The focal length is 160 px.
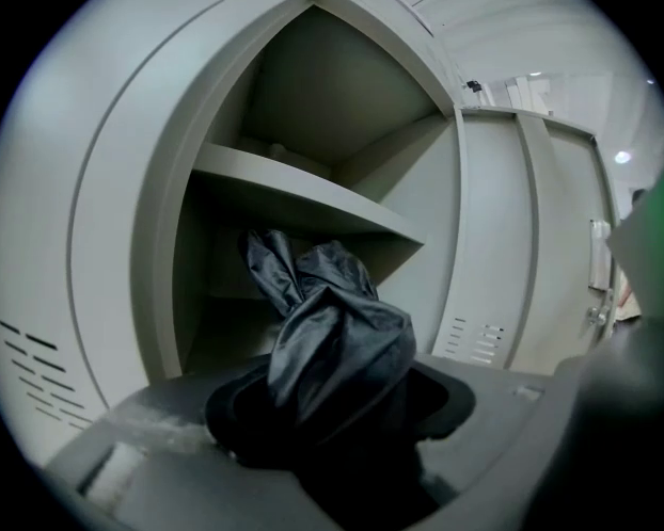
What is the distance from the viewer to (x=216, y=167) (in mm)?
82

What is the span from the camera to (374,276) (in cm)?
28.5

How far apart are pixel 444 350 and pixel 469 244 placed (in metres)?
0.134

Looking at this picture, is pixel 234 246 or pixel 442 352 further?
pixel 234 246

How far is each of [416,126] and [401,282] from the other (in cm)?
28.2

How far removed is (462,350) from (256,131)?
23.43 inches

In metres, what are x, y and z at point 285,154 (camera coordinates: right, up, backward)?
(-0.131, 0.313, -0.391)

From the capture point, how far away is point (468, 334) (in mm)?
149

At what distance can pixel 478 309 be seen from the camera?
0.475 ft

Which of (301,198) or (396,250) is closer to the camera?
(301,198)

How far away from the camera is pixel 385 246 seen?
270 mm

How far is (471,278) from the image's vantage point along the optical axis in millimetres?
153

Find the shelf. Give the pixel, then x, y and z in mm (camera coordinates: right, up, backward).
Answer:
[310, 199], at (-18, 54, -127)

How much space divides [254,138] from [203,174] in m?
0.407

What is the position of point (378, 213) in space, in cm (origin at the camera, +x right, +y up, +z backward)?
(5.0, 5.6, -16.5)

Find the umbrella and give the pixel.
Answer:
[337,338]

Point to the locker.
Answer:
[310,99]

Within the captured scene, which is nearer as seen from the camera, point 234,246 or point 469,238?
point 469,238

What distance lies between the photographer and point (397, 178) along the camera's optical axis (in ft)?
0.844

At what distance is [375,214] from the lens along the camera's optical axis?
6.44 inches
